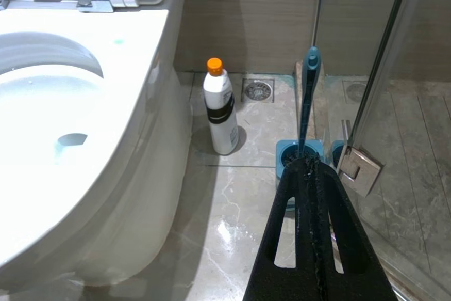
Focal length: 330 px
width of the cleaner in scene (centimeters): 6
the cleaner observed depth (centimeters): 67
